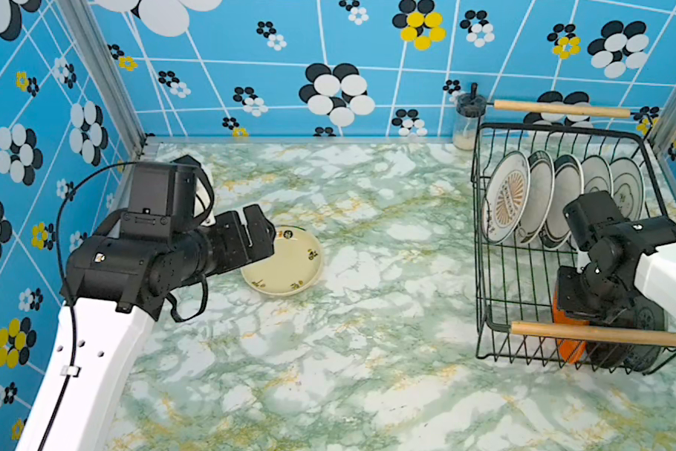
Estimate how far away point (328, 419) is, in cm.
85.2
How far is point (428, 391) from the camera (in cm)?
88.1
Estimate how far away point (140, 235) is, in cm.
52.5
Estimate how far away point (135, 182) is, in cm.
52.6
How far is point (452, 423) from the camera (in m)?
0.85
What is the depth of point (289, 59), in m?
1.11
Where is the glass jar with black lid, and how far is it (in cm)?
(471, 105), 115.3 cm
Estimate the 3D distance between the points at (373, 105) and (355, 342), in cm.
52.3
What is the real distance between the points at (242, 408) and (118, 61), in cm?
71.9
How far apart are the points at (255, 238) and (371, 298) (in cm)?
38.8
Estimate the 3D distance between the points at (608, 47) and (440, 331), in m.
0.65
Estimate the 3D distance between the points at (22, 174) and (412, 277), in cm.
67.8
